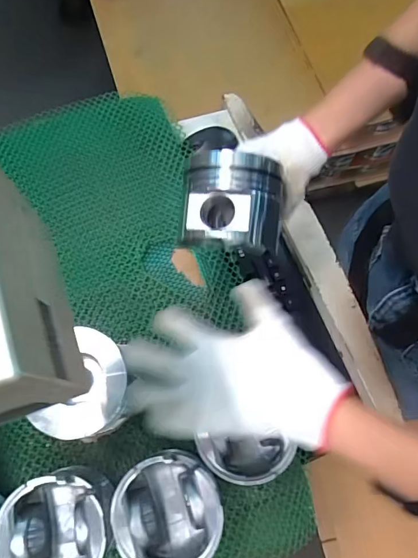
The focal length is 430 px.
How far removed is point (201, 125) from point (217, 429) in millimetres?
553

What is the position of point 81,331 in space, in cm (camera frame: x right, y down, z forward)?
(-13.6, 5.4, 45.0)

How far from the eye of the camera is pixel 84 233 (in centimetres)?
62.4

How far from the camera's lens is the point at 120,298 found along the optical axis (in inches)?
22.92

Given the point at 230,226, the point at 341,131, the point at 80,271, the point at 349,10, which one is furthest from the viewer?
the point at 349,10

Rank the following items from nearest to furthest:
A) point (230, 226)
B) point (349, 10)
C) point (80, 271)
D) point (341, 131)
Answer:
point (230, 226)
point (341, 131)
point (80, 271)
point (349, 10)

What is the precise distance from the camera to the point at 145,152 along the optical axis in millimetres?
674

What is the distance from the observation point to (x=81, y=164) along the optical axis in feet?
2.17

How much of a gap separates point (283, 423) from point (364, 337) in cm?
36.8

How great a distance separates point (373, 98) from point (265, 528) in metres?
0.50

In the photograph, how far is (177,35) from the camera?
1.30m

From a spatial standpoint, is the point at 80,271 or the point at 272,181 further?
the point at 80,271

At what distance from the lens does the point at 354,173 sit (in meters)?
1.43

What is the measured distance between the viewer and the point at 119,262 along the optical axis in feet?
1.99

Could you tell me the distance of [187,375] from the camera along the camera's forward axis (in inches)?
15.12

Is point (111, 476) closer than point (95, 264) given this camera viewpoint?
Yes

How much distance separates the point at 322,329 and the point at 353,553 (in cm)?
67.6

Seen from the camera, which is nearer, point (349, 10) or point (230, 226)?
point (230, 226)

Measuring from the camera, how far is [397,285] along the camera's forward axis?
0.48 metres

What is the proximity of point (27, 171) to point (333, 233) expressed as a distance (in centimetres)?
119.0

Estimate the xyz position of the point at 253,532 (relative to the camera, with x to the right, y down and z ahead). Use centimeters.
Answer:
(5.1, 29.8, 51.2)

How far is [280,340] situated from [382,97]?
11.43 inches

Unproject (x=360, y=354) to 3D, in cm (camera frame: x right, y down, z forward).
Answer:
(23.1, 11.4, 67.7)
